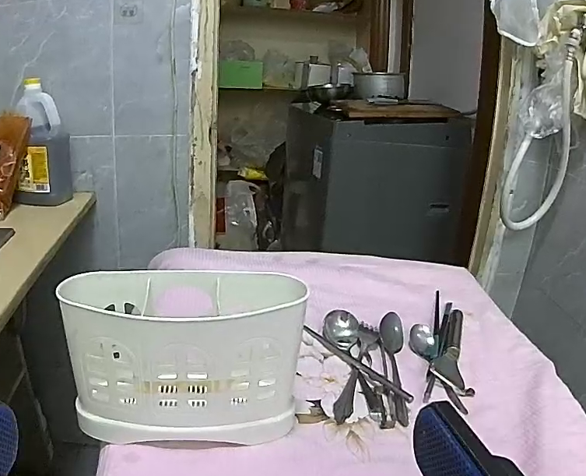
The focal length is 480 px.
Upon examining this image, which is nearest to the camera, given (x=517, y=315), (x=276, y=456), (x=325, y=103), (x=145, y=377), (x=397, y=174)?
(x=145, y=377)

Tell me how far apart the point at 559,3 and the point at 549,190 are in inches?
16.91

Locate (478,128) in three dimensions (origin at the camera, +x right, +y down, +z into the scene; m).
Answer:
(0.476, -0.277, 1.127)

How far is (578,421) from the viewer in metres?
0.403

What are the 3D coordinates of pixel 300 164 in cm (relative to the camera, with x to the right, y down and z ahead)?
(2.7, -25.0, 163.2)

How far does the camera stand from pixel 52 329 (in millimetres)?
1010

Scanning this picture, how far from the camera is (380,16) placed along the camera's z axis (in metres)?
1.992

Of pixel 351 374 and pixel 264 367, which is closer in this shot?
pixel 264 367

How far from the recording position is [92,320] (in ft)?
0.979

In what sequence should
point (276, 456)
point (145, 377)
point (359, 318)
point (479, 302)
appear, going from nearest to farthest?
point (145, 377) → point (276, 456) → point (359, 318) → point (479, 302)

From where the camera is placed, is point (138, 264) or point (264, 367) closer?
point (264, 367)

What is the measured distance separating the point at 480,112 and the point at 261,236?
3.553 feet

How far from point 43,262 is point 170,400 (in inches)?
16.05

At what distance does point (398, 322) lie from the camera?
20.63 inches

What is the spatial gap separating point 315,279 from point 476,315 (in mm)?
223

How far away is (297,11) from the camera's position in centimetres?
202.1

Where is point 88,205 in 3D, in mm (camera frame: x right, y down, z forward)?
(-397, -68, 873)

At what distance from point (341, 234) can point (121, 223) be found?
69.0 centimetres

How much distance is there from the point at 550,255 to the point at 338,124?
2.187 feet

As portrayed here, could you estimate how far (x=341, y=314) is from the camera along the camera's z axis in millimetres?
519

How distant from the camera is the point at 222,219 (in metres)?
1.858

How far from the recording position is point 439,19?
1.625m

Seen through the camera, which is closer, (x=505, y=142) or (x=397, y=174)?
(x=505, y=142)
